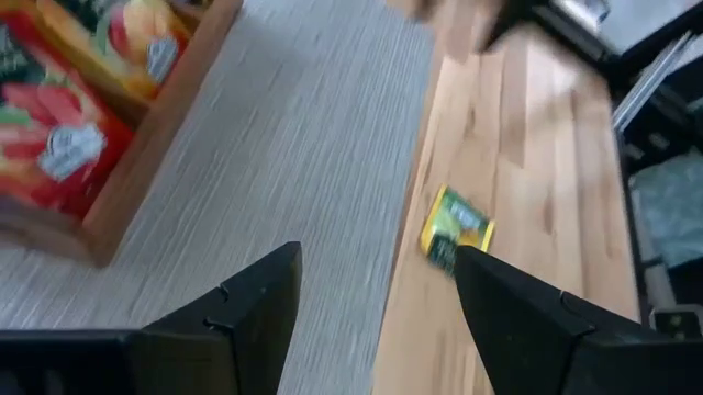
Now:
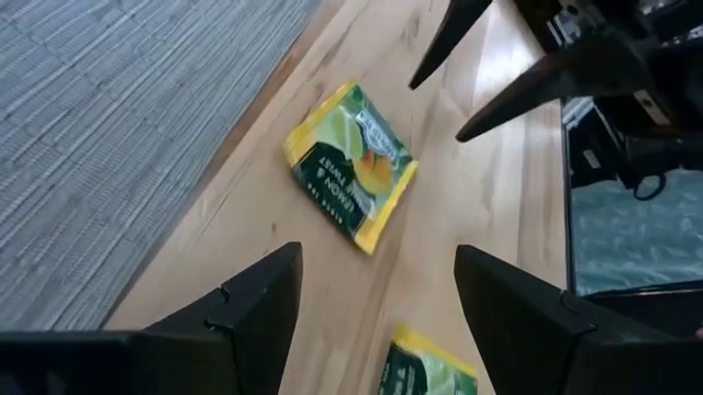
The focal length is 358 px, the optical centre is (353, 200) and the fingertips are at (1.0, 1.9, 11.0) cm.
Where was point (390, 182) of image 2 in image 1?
[479, 240]
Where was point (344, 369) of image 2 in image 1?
[476, 358]
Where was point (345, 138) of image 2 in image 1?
[449, 226]
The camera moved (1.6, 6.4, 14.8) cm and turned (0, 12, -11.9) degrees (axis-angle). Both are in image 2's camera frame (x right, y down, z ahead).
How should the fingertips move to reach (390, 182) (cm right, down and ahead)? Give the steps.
Match in image 1: (479, 240)
Lens distortion: small
Corrected for the turn = (479, 240) rotated by (0, -12, 11.9) degrees = (390, 255)
Parallax in y = 255 - 182 = 73 px
Pixels from centre = 255 - 200 = 55 px
Depth = (focal length × move down - pixels from centre × move ahead) / parallax = (358 × 6.4 - 55 × 14.8) / 73 = (2291.2 - 814) / 73 = 1477.2 / 73 = 20.2 cm
Right of the camera = (x - centre x) × depth / focal length = (390 - 353) × 20.2 / 358 = 2.1 cm
Down from the camera = (y - centre y) × depth / focal length = (182 - 200) × 20.2 / 358 = -1.0 cm
From the fingertips = (right, down, depth) - fingertips = (2.1, -1.0, 20.2) - (1.0, 1.9, 11.0) = (1.1, -2.9, 9.2) cm
Between the fingers? no
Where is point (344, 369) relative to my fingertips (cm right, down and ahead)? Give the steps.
Match in image 1: (476, 358)
Lens distortion: small, but the parallax is too slight for a reliable depth
Depth ≈ 15.2 cm
Right of the camera = (x - centre x) × depth / focal length = (344 - 353) × 15.2 / 358 = -0.4 cm
Down from the camera = (y - centre y) × depth / focal length = (369 - 200) × 15.2 / 358 = 7.2 cm
From the fingertips = (right, down, depth) - fingertips = (-0.4, 7.2, 15.2) - (1.0, 1.9, 11.0) = (-1.4, 5.3, 4.2) cm
Between the fingers? no
